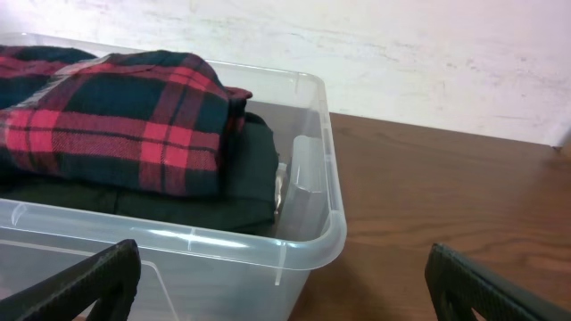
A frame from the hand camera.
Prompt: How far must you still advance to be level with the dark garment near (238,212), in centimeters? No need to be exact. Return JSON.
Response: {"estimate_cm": 10}

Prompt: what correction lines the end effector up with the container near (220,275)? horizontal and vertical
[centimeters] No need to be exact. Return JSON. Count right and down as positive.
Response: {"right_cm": -4, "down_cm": 6}

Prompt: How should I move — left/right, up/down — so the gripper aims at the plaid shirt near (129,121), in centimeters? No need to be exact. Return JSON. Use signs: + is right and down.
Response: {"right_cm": -10, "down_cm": -2}

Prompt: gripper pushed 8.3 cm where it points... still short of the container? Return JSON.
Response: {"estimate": false}

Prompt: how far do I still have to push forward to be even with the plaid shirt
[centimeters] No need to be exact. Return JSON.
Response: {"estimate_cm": 11}

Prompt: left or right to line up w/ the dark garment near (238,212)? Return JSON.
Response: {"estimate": "left"}

